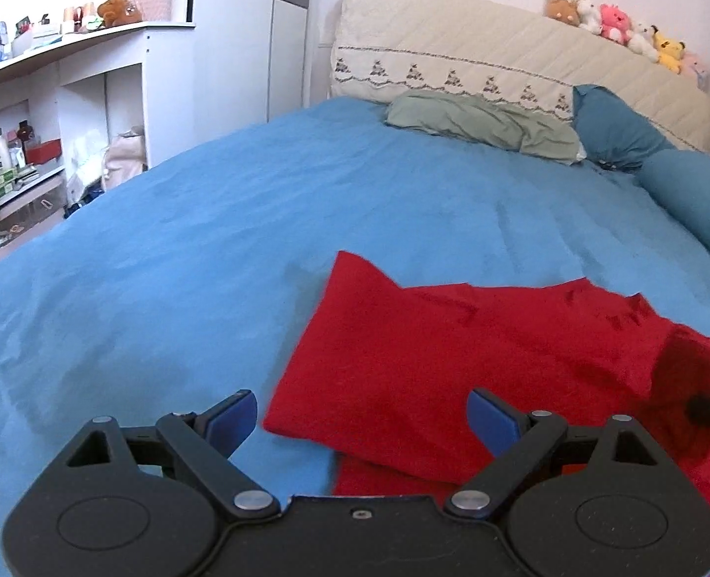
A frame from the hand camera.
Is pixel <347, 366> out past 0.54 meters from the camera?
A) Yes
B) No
B
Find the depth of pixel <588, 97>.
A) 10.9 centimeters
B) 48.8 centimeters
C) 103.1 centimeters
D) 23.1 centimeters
C
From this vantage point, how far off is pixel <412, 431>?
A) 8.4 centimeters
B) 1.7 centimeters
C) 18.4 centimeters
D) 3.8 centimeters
C
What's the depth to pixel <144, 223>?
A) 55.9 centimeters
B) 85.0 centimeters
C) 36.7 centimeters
C
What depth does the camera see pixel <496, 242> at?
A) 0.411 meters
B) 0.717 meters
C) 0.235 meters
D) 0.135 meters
A
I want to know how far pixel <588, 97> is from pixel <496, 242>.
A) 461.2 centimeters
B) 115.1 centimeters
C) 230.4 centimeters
B
